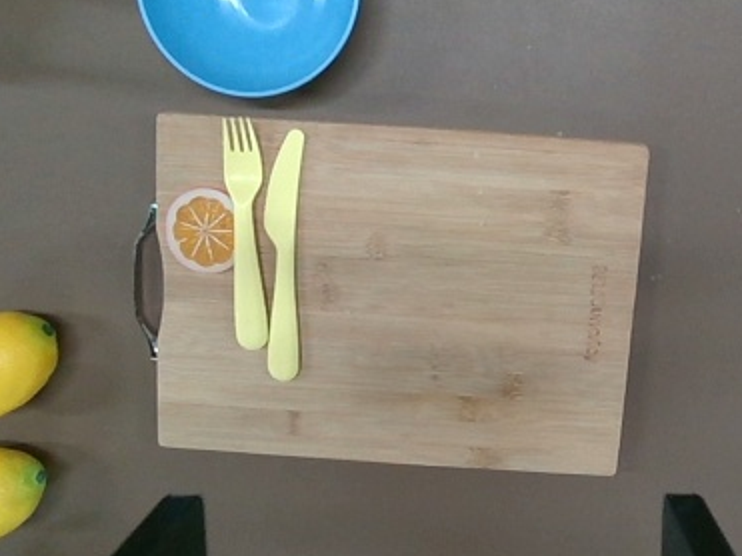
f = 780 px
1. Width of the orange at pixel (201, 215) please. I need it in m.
0.046
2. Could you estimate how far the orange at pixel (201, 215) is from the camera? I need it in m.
0.518
